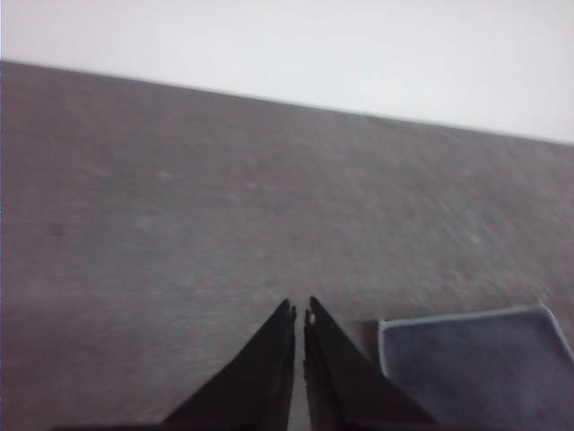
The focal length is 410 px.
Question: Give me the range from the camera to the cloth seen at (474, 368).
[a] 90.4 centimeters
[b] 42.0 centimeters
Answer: b

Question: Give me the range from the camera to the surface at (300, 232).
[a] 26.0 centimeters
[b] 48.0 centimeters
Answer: b

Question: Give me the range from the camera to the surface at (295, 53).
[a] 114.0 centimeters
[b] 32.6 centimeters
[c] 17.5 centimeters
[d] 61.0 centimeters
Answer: d

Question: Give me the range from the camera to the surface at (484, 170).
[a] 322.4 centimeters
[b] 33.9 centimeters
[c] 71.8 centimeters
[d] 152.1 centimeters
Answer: c

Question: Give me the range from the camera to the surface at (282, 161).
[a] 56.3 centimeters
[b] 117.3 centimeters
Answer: a

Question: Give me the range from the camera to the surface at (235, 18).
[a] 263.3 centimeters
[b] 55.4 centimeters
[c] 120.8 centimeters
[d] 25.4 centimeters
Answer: b

